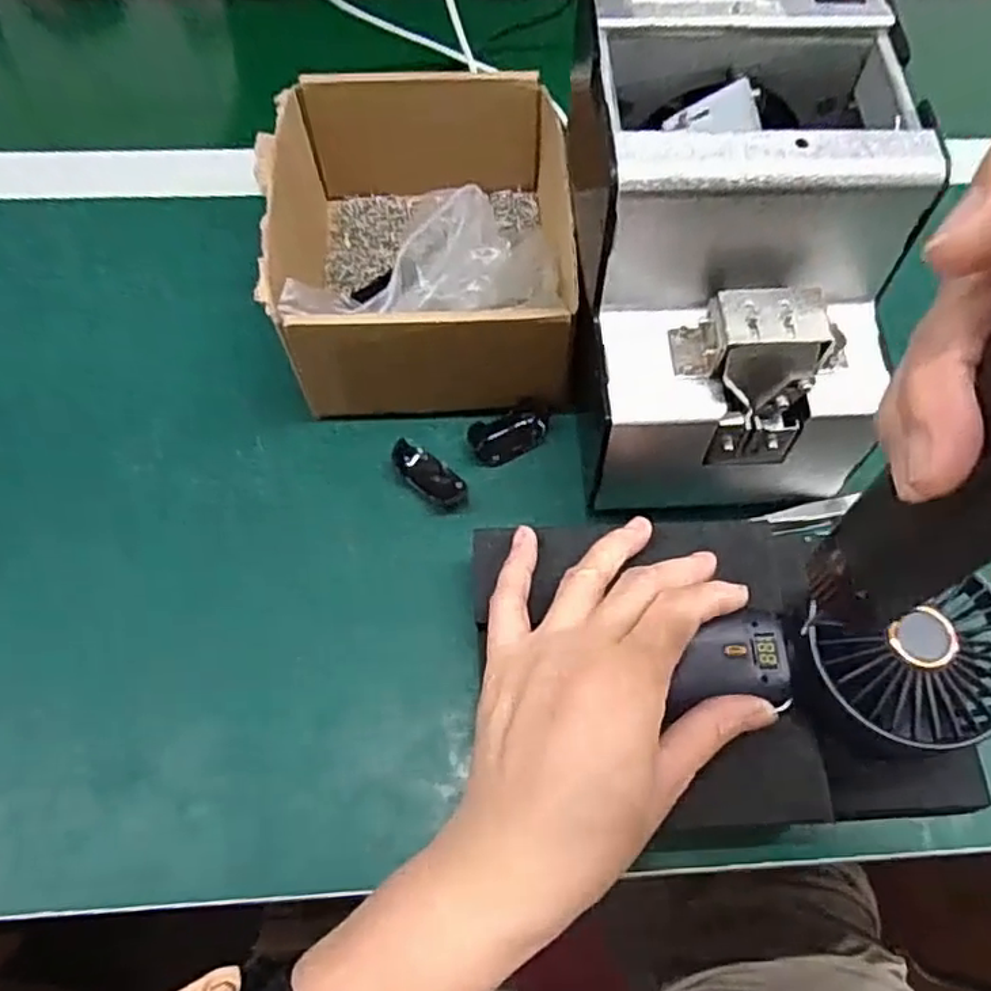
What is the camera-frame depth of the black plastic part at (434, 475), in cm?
39.4
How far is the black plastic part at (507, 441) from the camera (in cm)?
40.2
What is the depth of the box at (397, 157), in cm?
41.1
